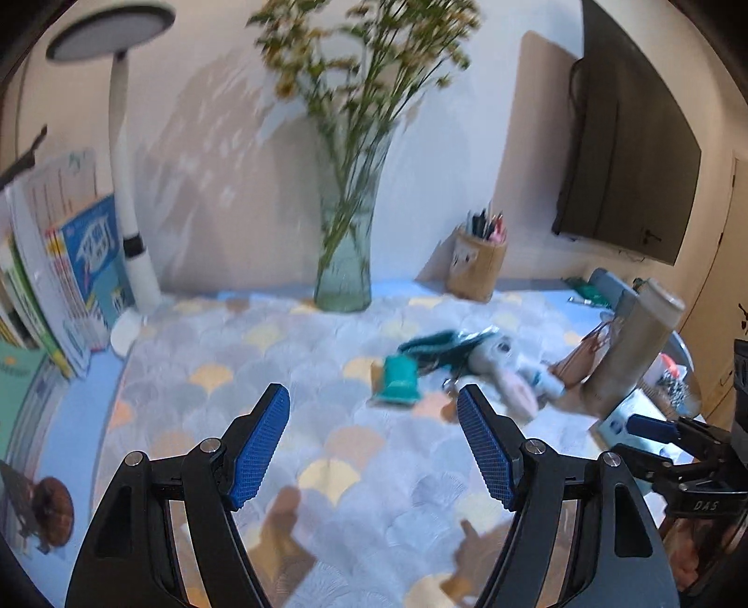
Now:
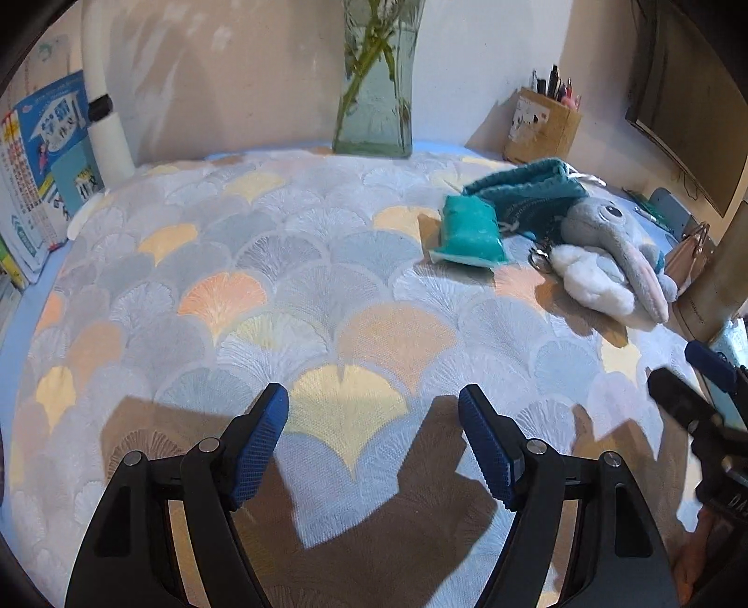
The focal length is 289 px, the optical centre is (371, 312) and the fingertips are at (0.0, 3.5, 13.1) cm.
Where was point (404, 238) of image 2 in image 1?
[361, 382]
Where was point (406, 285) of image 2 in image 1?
[360, 415]
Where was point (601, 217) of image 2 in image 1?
[490, 356]
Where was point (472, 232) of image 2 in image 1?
[399, 381]
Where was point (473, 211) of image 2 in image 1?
[401, 366]
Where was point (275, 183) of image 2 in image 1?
[278, 336]
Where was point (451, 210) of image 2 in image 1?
[388, 366]
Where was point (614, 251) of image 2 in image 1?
[497, 378]
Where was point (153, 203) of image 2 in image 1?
[190, 341]
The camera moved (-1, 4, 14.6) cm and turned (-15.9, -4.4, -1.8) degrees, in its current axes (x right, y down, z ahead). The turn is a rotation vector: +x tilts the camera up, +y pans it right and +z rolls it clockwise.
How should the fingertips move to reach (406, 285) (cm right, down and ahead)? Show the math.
Match in image 1: (360, 415)
Lens distortion: too large to triangulate
Depth by eye ≈ 16.8 cm
Right of the camera = (x − centre x) × depth ÷ focal length = (406 − 371) × 16.8 ÷ 289 = 2.0 cm
Down from the camera = (y − centre y) × depth ÷ focal length = (285 − 312) × 16.8 ÷ 289 = -1.6 cm
Offset = (right, down, depth) − fingertips = (2.0, -1.6, 16.8) − (0.0, 3.5, 13.1) = (2.0, -5.1, 3.7) cm
Between the fingers? no
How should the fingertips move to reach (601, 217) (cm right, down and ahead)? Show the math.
Match in image 1: (490, 356)
Lens distortion: too large to triangulate
Depth by eye ≈ 15.6 cm
Right of the camera ≈ 17.3 cm
Down from the camera ≈ -7.1 cm
Offset = (right, down, depth) − fingertips = (17.3, -7.1, 15.6) − (0.0, 3.5, 13.1) = (17.3, -10.6, 2.5) cm
Between the fingers? no
